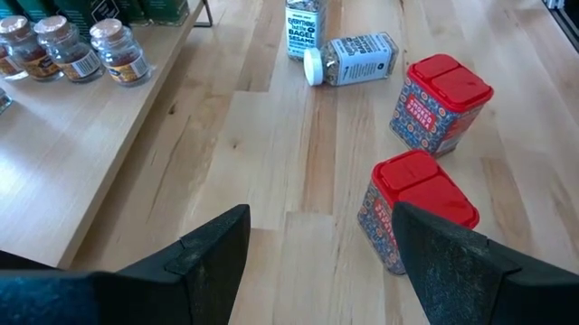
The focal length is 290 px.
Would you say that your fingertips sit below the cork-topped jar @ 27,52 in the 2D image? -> Yes
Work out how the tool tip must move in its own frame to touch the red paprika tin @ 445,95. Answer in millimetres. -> 120 right / 27 up / 156 forward
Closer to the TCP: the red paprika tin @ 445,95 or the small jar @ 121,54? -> red paprika tin
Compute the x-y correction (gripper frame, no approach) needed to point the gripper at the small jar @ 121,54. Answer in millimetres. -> 182 left / 61 up
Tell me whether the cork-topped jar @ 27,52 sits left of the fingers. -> Yes
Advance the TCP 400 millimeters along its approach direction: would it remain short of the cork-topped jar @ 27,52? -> No
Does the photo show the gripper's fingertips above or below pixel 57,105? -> Below
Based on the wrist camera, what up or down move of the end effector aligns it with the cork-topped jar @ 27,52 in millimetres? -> 63 up
